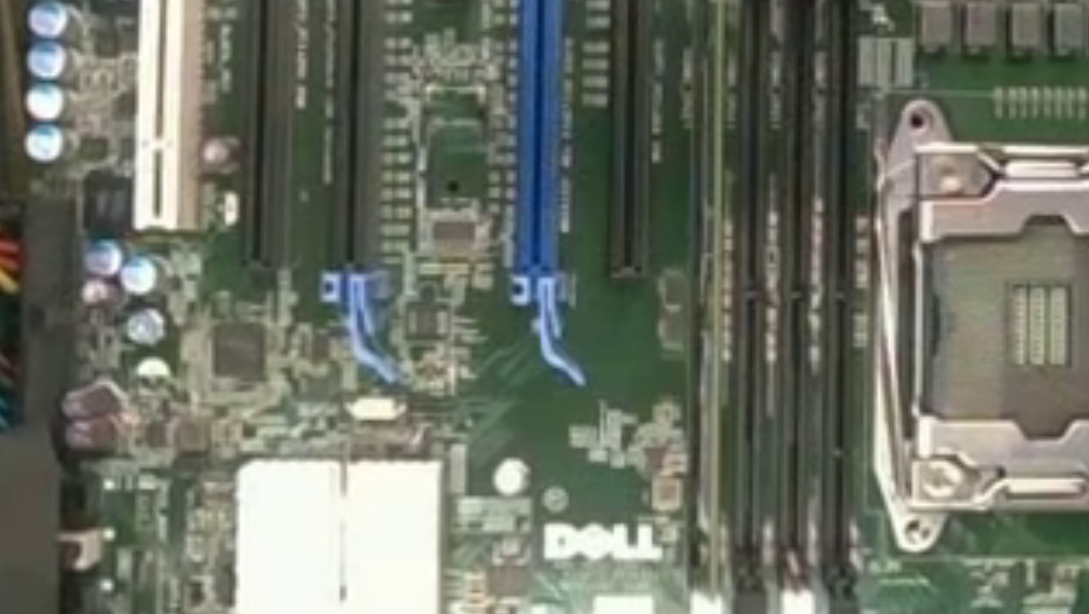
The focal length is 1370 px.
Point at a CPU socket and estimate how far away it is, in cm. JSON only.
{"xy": [1042, 327], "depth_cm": 31.5}
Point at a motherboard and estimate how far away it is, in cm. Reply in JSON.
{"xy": [743, 168], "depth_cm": 31.4}
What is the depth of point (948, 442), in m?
0.311
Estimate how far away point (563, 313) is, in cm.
31.1
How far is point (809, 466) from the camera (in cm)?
31.2
